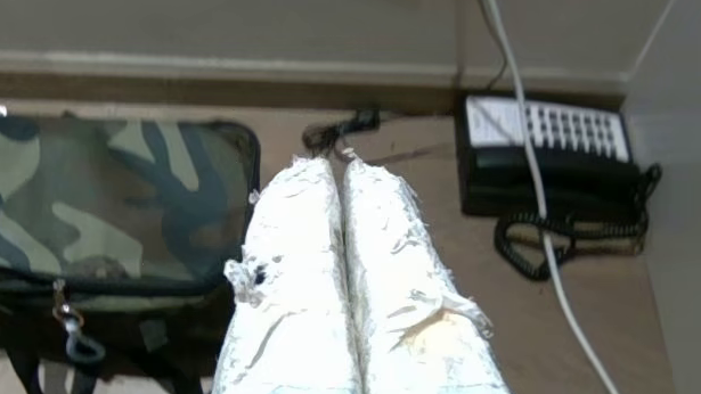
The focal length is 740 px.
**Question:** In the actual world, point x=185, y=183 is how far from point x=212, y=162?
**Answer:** 3.6 cm.

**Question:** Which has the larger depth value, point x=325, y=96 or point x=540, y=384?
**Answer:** Point x=325, y=96.

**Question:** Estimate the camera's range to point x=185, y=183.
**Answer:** 70.2 cm.

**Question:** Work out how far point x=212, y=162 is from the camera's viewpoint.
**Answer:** 71.7 cm.

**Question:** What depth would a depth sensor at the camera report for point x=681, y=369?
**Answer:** 78.9 cm.

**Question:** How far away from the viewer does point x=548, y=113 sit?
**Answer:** 95.7 cm.

